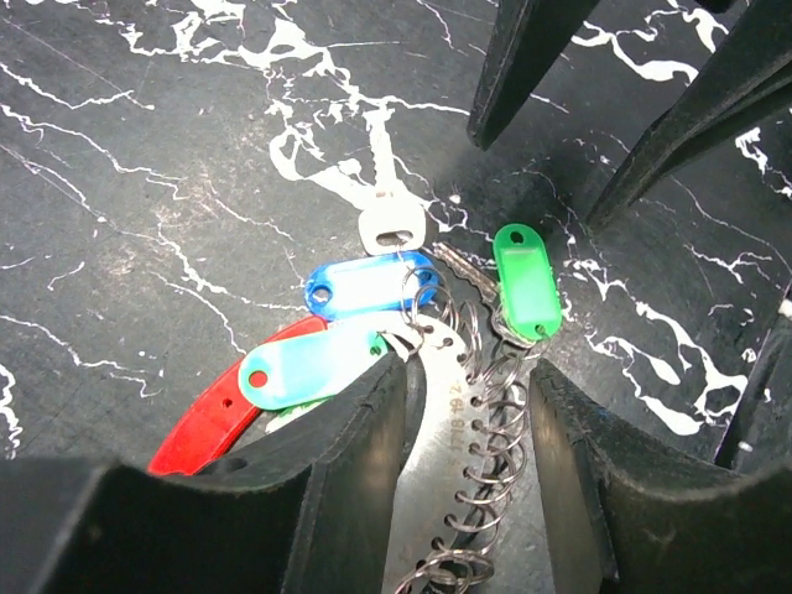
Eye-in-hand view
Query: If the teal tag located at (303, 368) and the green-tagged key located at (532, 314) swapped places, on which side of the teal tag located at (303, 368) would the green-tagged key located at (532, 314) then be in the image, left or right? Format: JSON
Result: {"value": "left"}
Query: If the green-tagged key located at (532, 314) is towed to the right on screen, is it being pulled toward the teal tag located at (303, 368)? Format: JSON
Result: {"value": "no"}
